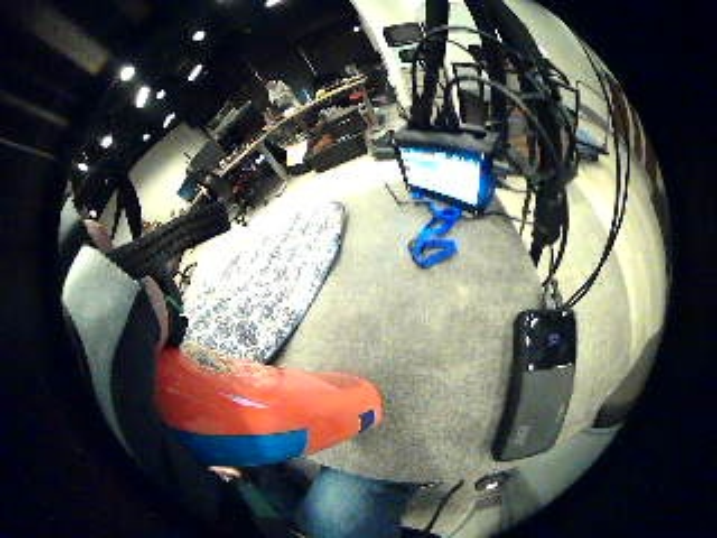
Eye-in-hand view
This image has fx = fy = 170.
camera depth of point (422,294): 18 centimeters
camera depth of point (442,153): 16 centimeters
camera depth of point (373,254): 24 centimeters
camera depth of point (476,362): 12 centimeters
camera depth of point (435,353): 15 centimeters
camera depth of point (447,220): 20 centimeters
